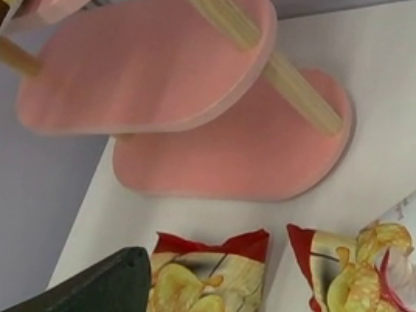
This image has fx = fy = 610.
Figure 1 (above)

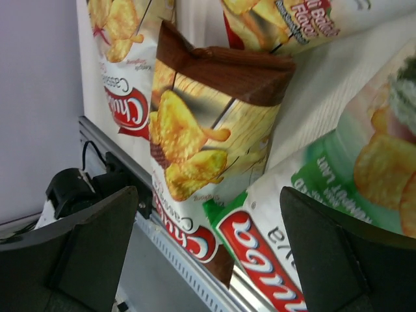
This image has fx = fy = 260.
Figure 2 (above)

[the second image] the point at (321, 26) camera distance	17cm
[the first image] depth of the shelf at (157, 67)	67cm
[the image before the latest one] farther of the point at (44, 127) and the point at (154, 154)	the point at (154, 154)
